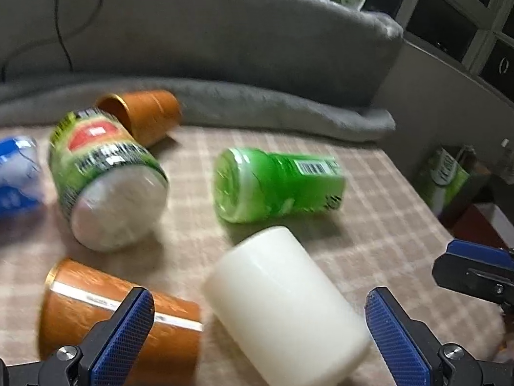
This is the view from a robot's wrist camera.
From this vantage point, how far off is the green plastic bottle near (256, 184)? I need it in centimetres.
Approx. 23.9 centimetres

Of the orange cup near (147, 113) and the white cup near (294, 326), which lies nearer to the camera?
The white cup

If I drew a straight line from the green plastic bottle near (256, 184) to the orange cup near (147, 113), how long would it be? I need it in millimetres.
Approx. 137 millimetres

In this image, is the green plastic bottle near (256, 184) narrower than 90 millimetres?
Yes

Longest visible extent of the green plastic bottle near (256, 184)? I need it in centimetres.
Approx. 12.5 centimetres

